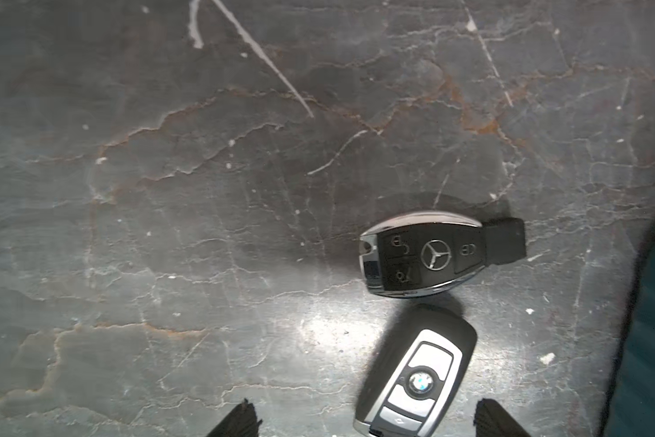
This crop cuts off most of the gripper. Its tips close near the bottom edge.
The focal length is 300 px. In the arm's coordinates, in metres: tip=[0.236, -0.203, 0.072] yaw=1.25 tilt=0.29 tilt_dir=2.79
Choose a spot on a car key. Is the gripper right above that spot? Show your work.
Car key: at (424, 250)
Where the gripper would land: (364, 334)
Gap right in the picture ≈ 0.026 m
Gap up in the picture ≈ 0.045 m
Picture right, in the arm's axes = (cos(yaw), sin(yaw)) = (cos(1.25), sin(1.25)) = (0.315, 0.949)
Picture up, in the arm's axes = (-sin(yaw), cos(yaw)) = (-0.949, 0.315)
Move = gap right × picture right + gap up × picture up = 0.026 × (0.315, 0.949) + 0.045 × (-0.949, 0.315) = (-0.035, 0.039) m
Goal = tip + move = (0.236, -0.203) + (-0.035, 0.039) = (0.201, -0.164) m
Distance to move = √((-0.035)² + 0.039²) = 0.052 m
Lined up (within 0.02 m)? 0.052 ≥ 0.02, so no
